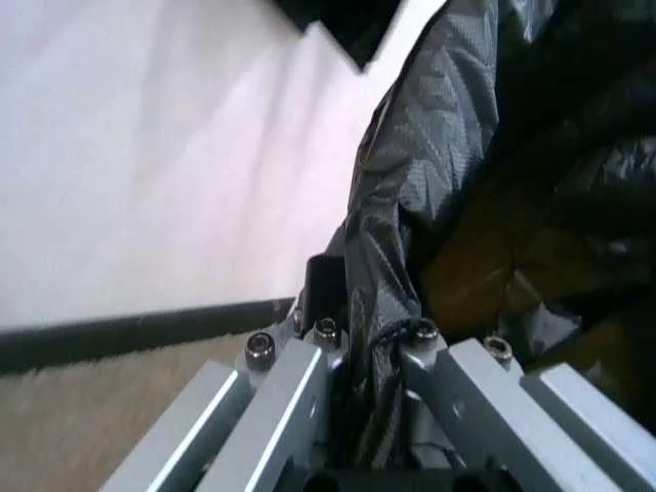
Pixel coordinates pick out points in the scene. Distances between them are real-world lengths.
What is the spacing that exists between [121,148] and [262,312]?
1.107 feet

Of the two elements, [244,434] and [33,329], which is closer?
[244,434]

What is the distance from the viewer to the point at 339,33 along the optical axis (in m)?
0.328

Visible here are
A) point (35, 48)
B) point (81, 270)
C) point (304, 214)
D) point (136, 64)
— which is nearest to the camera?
point (35, 48)

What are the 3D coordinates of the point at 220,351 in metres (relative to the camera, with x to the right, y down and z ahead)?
(-0.172, 0.127, 0.548)

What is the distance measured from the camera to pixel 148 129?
13.13 inches

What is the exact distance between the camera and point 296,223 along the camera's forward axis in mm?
548

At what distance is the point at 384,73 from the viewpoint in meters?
0.487

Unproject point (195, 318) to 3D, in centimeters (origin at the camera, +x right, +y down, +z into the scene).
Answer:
(-20.0, 8.1, 51.2)

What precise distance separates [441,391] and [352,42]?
0.955 ft

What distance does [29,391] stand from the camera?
37.2cm

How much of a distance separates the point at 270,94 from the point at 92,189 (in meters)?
0.202

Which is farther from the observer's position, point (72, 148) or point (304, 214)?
point (304, 214)

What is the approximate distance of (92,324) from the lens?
16.02 inches

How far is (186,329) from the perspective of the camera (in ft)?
1.667

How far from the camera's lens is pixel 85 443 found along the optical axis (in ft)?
1.217

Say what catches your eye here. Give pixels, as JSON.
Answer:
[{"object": "garbage bag", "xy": [410, 205]}]

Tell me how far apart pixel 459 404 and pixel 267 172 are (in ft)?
1.345
